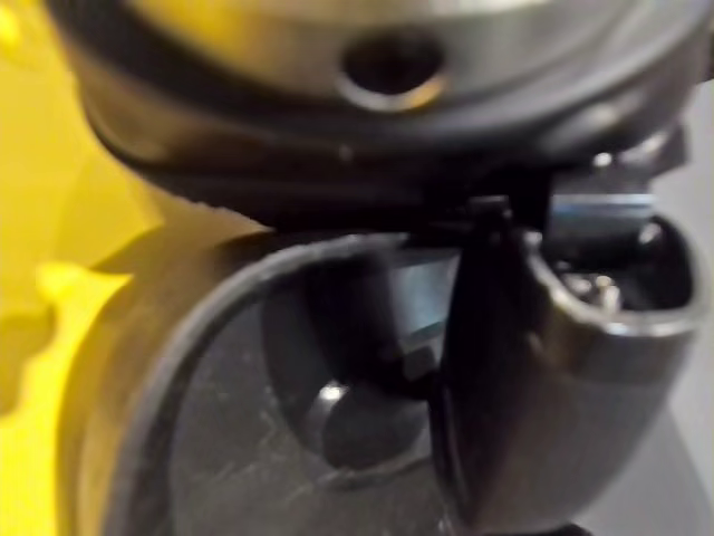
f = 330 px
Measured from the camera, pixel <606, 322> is 4.2 centimetres away.
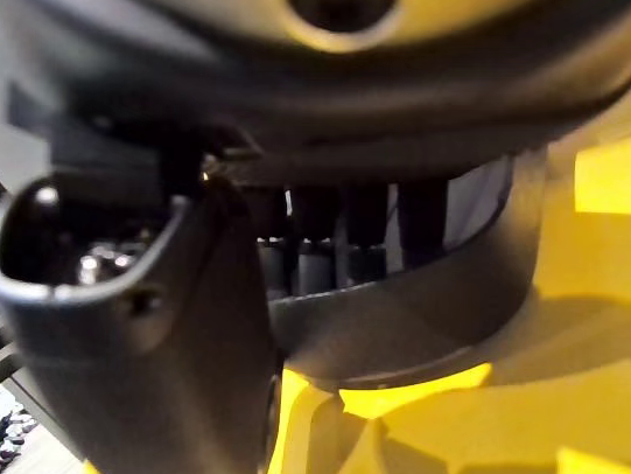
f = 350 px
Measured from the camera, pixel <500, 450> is 10.2 centimetres away.
